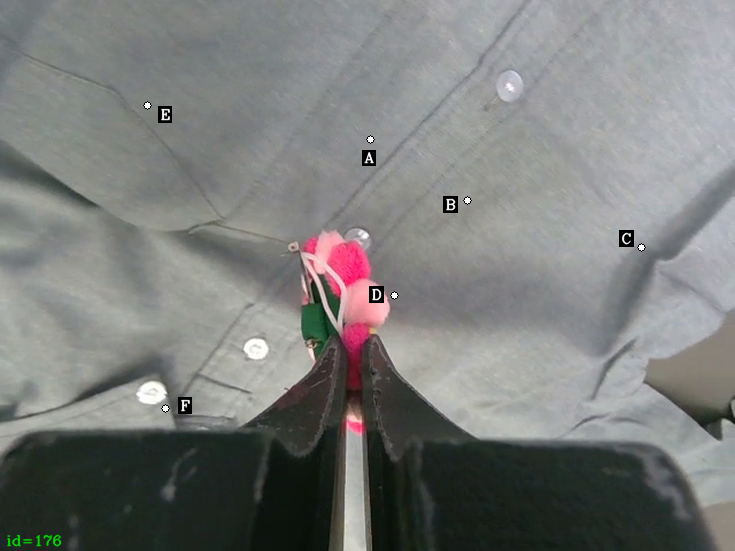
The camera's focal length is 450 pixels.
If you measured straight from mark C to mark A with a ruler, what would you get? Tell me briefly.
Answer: approx 15.2 cm
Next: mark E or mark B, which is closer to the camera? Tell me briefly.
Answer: That would be mark E.
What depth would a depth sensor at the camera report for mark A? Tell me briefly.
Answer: It's roughly 18.2 cm from the lens.
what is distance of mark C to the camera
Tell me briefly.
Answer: Depth: 22.9 cm.
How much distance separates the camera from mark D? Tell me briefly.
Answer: The depth is 21.3 cm.
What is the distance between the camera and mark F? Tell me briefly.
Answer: Roughly 21.2 cm.
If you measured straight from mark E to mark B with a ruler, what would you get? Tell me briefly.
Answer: I'd say 13.4 cm.
